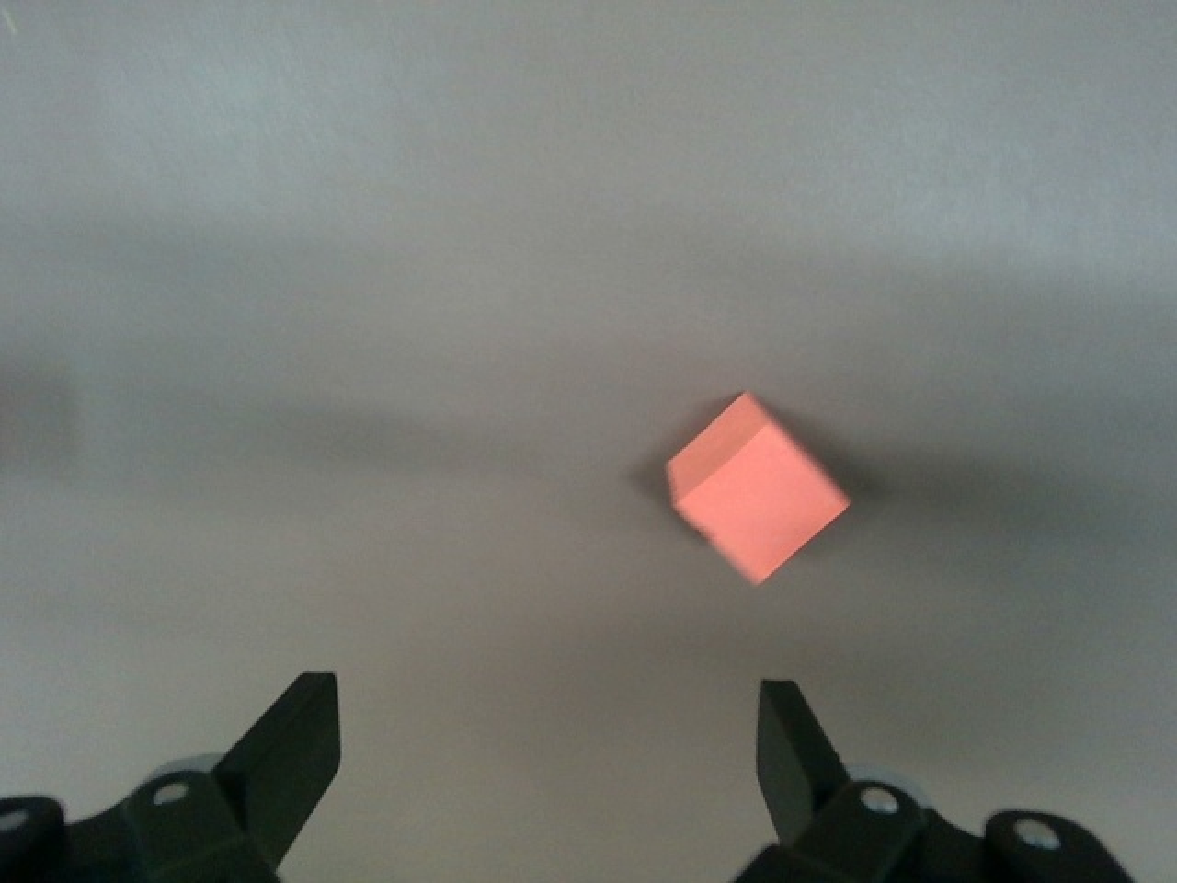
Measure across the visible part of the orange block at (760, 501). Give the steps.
Actual size ~ 8.2 cm
Opposite edges: (696, 434), (803, 546)
Size in pixels = sqrt((803 - 696)**2 + (546 - 434)**2) = 155 px
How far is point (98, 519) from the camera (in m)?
0.430
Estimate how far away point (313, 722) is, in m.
0.137
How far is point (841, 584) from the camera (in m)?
0.418
